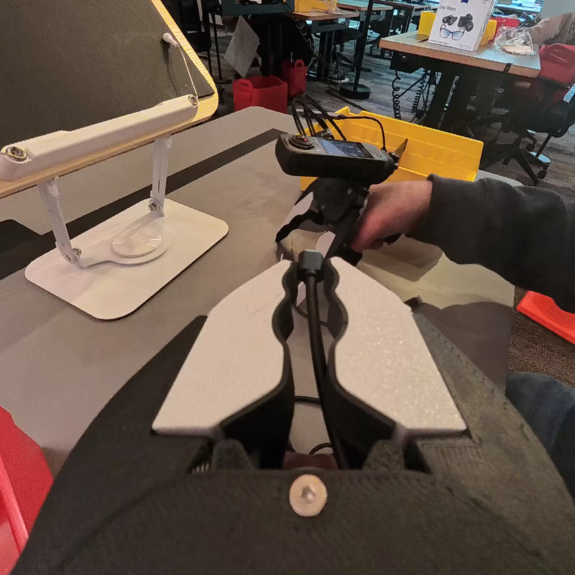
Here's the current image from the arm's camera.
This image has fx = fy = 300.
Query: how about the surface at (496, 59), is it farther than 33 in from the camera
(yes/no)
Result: yes
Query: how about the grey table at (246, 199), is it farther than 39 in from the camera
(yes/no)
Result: no
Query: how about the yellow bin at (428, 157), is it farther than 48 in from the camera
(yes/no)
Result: no
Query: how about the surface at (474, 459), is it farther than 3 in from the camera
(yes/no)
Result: no
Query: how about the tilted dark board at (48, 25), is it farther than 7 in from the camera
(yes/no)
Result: yes
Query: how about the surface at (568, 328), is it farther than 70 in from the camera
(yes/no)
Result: no
